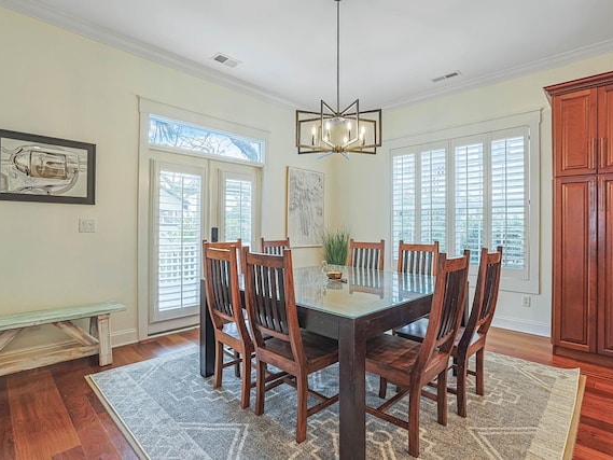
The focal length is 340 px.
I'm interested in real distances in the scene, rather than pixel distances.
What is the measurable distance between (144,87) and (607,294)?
15.5 feet

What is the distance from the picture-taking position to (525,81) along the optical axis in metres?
3.83

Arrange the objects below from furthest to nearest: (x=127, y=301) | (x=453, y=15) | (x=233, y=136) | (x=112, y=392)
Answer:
(x=233, y=136) → (x=127, y=301) → (x=453, y=15) → (x=112, y=392)

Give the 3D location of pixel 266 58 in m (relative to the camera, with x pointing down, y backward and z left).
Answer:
(-1.84, -3.62, 0.43)

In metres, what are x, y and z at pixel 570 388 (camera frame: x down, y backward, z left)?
(1.15, -2.45, -1.91)

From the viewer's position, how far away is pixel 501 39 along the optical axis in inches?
127

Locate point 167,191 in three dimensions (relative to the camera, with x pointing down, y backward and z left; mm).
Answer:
(-422, -3673, 1515)

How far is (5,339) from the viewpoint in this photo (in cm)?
248

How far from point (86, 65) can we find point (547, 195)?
4791mm

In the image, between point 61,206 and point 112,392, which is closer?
point 112,392

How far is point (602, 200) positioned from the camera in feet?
9.60

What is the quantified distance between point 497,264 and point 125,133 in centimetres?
343

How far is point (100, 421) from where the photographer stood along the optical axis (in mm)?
2040

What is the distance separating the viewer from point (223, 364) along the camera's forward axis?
2.49 metres

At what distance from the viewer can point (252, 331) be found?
2.05 meters

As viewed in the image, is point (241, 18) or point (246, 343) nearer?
point (246, 343)

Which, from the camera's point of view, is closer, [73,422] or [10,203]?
[73,422]

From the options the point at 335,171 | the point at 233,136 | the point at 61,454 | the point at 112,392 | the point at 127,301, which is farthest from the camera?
the point at 335,171

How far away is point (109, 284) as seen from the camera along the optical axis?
324 cm

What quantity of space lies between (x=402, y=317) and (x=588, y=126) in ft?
8.63

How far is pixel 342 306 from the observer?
181 cm

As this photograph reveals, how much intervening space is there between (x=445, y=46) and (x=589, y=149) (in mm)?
1622

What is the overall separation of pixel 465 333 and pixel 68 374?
9.74 feet
